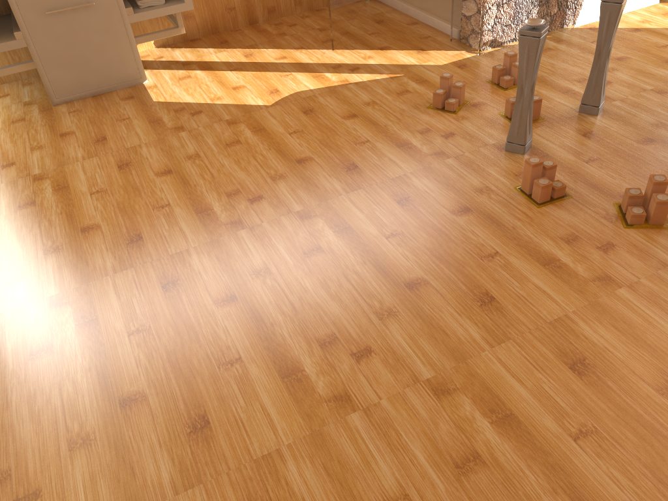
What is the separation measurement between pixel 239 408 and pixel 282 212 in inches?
31.7

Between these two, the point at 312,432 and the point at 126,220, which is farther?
the point at 126,220

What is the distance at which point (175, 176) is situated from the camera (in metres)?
2.28

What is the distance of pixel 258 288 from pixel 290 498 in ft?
2.20

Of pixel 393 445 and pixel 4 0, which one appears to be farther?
pixel 4 0

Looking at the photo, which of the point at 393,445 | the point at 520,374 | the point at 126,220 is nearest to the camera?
the point at 393,445

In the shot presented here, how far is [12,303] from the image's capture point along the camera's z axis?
5.84 ft

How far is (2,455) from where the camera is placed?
1.37 m

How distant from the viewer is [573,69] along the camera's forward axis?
2718 mm

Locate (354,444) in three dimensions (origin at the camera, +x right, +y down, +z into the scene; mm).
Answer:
(46, 439, 1309)

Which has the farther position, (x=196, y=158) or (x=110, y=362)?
(x=196, y=158)

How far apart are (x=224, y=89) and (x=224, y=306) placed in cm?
156

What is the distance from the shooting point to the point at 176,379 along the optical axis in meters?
1.50

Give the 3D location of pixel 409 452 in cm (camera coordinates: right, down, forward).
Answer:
(17, 45, 128)

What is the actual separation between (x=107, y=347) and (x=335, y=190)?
94 cm

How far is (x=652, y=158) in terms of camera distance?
209 centimetres

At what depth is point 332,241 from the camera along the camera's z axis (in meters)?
1.88

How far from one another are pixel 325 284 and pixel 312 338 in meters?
0.21

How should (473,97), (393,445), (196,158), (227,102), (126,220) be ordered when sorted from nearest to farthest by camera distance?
1. (393,445)
2. (126,220)
3. (196,158)
4. (473,97)
5. (227,102)

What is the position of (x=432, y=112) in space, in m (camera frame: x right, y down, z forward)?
(0.43, -0.60, 2.51)

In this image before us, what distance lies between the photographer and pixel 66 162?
2.44 meters

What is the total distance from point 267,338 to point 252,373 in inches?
4.7

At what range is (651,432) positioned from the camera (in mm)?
1268
